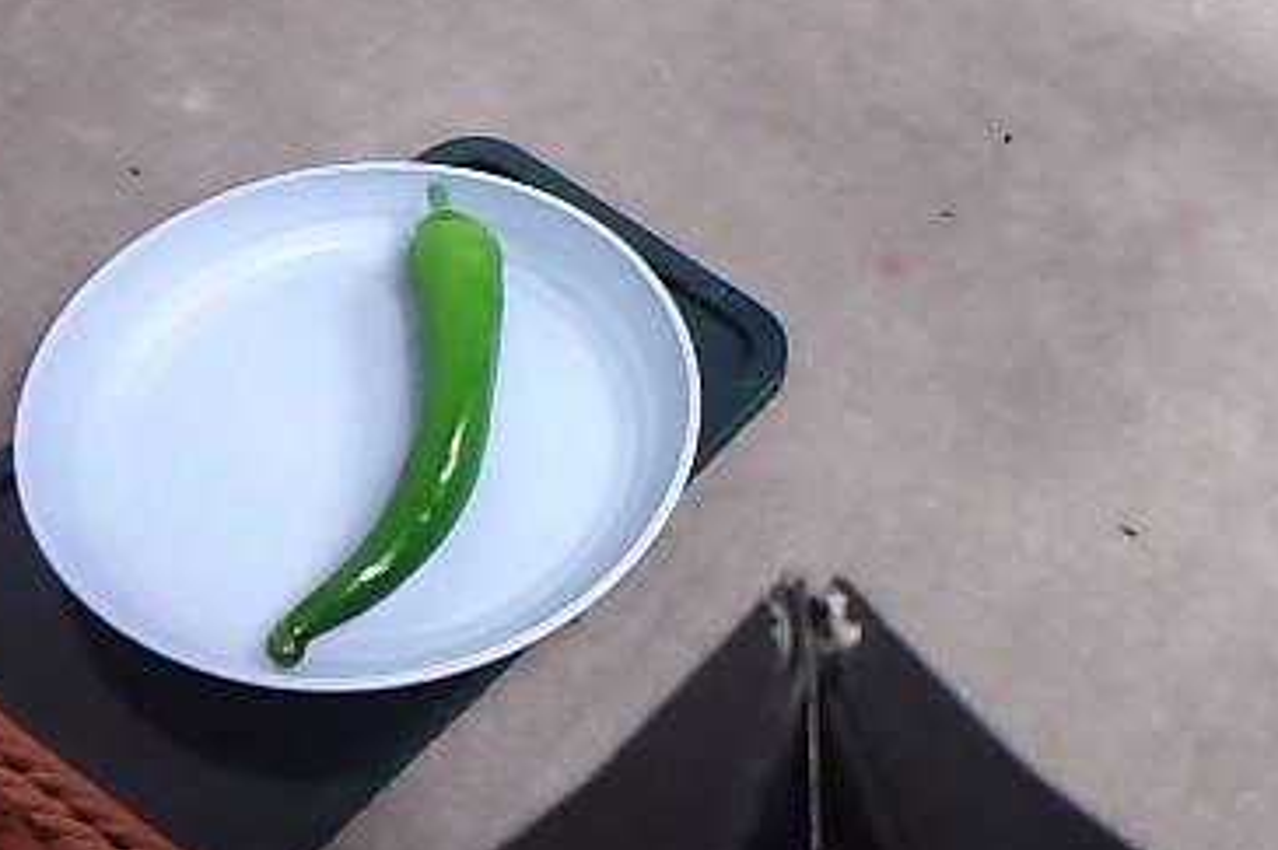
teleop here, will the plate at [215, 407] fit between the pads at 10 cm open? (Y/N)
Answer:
N.
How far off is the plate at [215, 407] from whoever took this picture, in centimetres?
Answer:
Somewhere near 51.2 cm.
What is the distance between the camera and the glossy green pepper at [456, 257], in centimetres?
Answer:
The camera is 53.5 cm from the glossy green pepper at [456, 257].
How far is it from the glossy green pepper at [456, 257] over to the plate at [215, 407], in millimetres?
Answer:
Roughly 90 mm.
